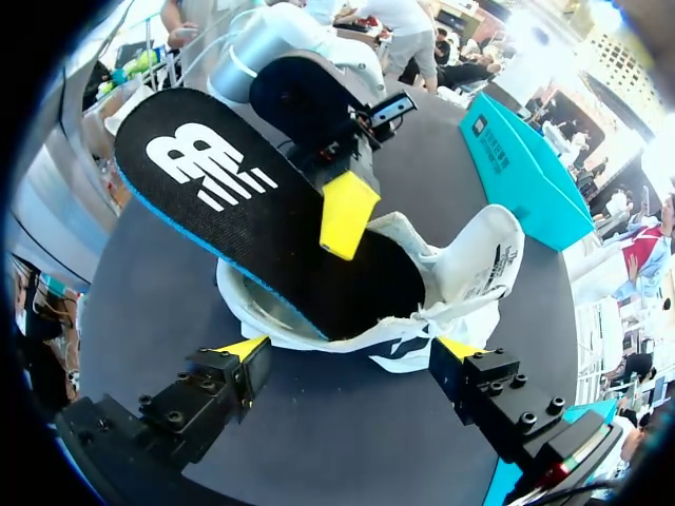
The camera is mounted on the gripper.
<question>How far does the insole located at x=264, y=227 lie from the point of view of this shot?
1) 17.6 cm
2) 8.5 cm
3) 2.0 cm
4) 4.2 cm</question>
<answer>2)</answer>
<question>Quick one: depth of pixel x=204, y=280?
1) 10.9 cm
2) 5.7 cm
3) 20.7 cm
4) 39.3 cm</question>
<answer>3)</answer>
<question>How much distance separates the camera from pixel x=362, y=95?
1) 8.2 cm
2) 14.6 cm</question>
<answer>2)</answer>
